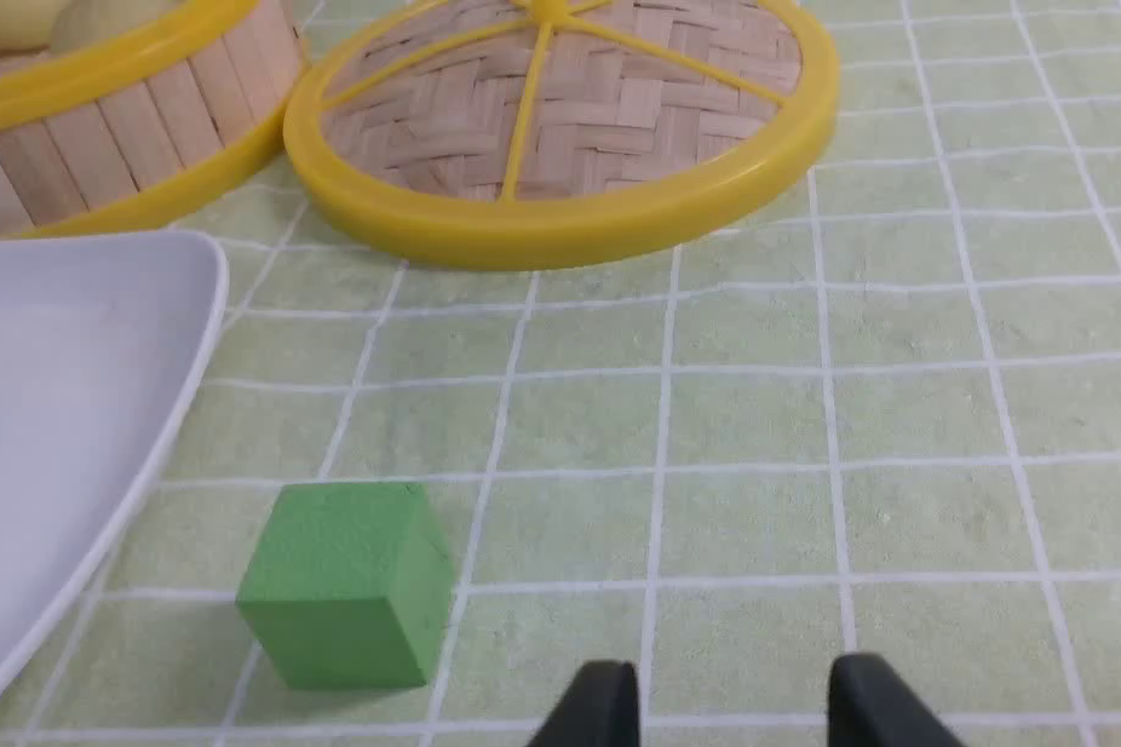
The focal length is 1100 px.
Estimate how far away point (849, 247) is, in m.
0.381
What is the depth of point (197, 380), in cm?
32.2
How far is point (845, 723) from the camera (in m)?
0.103
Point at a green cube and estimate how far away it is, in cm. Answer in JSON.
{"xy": [348, 589], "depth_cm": 24.0}
